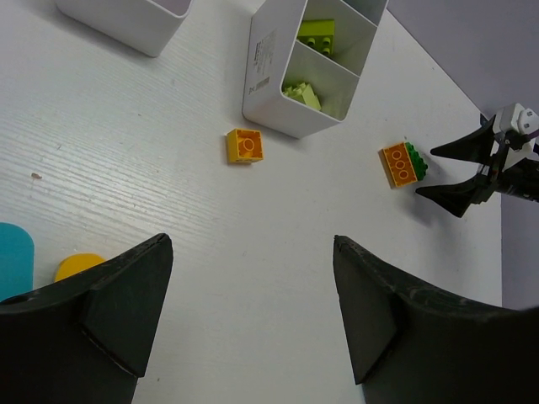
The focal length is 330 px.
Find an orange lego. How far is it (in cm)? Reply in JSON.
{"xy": [396, 155], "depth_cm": 50.8}
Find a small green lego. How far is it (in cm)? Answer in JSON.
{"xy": [317, 34], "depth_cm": 34.3}
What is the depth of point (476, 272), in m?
0.65
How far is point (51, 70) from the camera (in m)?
0.27
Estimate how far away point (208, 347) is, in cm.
31.7
